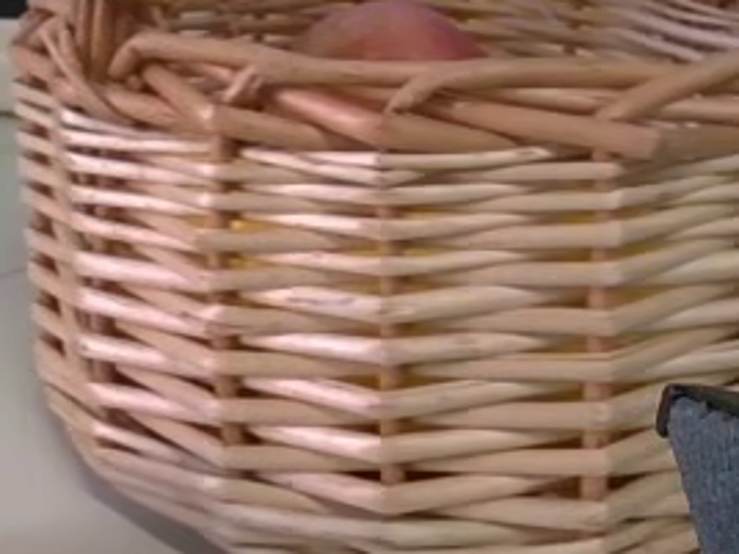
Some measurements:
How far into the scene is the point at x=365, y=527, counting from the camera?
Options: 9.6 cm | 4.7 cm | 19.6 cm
19.6 cm
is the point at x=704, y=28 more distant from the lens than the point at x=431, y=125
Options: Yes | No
Yes
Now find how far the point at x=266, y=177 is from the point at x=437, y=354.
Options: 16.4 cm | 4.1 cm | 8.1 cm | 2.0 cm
4.1 cm
